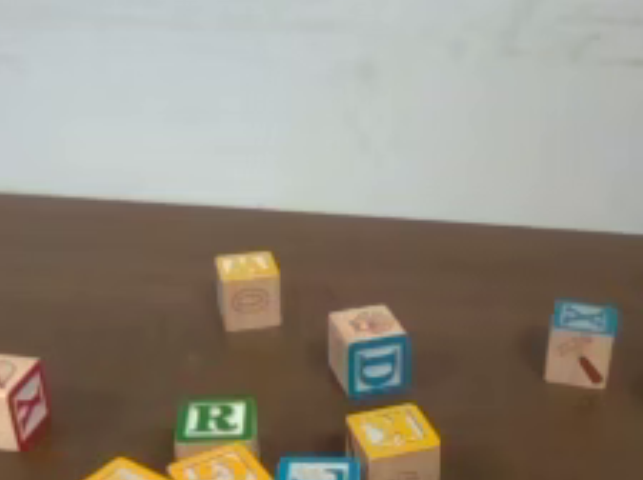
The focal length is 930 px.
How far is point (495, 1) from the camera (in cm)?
55.7
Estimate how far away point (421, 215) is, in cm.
63.4
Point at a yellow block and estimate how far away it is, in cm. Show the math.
Pixel: (395, 430)
Opposite edges: (355, 438), (428, 424)
Size in pixels = √((428 − 355)² + (438 − 424)²) = 74 px
Actual size ≈ 3.0 cm
Depth = focal length × actual size ÷ size in pixels = 930 × 3.0 ÷ 74 = 37.7 cm
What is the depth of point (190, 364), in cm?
46.5
